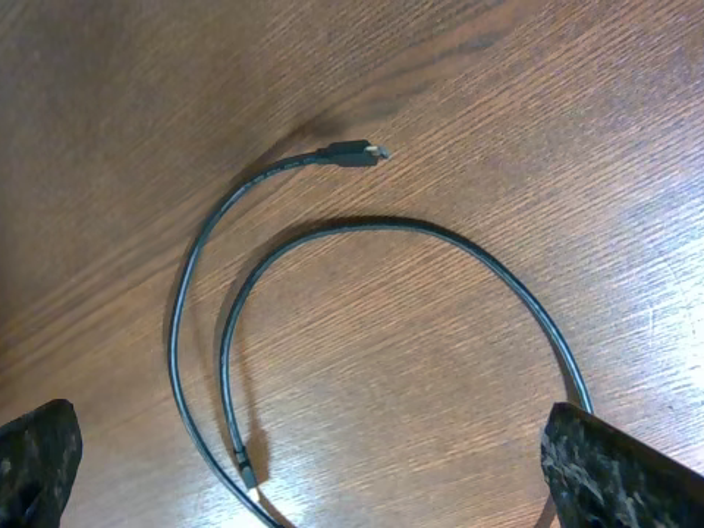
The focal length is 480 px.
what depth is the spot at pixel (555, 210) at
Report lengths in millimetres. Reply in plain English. The distance from the camera to the spot at pixel (555, 210) is 236 mm.
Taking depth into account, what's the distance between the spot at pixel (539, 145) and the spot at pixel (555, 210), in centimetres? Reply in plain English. Measured point to point, the spot at pixel (539, 145) and the spot at pixel (555, 210) are 3.2 cm apart.
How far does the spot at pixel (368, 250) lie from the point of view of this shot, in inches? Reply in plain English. From the lens, the spot at pixel (368, 250) is about 10.2 in away.
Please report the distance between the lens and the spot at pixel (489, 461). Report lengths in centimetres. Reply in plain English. Seen from the camera, the spot at pixel (489, 461) lies at a depth of 27.6 cm.
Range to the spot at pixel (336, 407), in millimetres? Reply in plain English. In camera coordinates, the spot at pixel (336, 407) has a depth of 289 mm.
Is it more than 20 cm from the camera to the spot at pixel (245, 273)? yes
